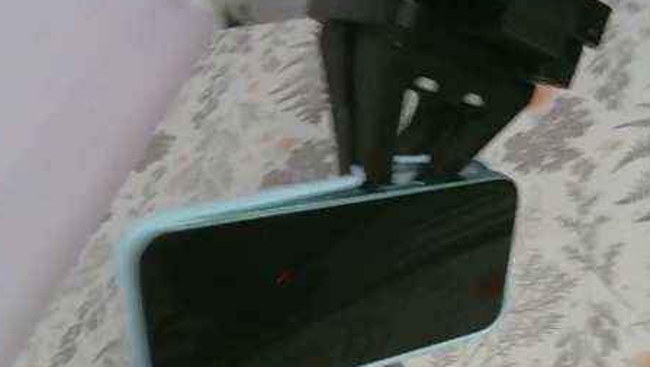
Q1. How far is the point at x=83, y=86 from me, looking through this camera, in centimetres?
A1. Its depth is about 62.6 centimetres.

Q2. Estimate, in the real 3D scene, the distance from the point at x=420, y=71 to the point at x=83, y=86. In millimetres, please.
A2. approx 498 millimetres

